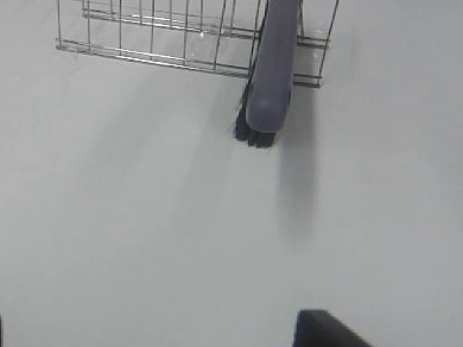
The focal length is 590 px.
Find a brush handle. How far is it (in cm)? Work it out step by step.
Location: (271, 82)
Endpoints: (259, 45), (293, 51)
Size in pixels = √((293 − 259)² + (51 − 45)²) = 35 px
Real size ≈ 2.8 cm
Depth = focal length × real size ÷ size in pixels = 590 × 2.8 ÷ 35 = 47.2 cm
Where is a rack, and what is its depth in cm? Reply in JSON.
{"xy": [184, 23], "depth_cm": 71.7}
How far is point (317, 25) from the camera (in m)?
0.721
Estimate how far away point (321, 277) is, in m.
0.453
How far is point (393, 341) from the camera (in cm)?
41.5
